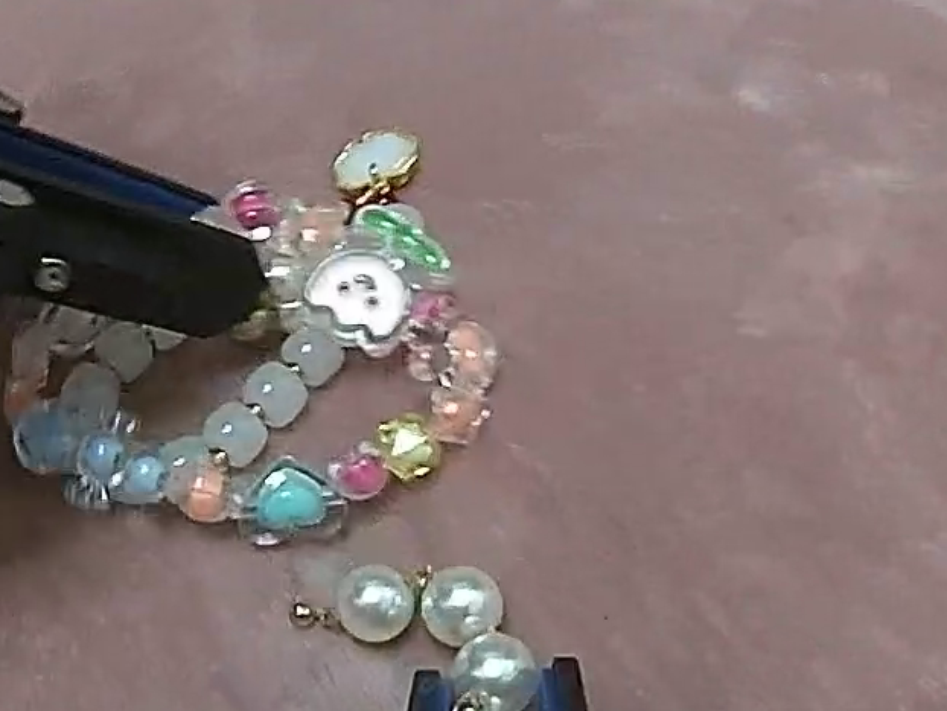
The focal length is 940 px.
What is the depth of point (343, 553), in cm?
13.4
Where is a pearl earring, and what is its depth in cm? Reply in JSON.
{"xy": [486, 646], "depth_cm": 12.2}
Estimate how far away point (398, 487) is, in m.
0.139
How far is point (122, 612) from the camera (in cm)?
13.1
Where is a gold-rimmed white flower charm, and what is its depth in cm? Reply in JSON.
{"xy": [373, 156], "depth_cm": 17.8}
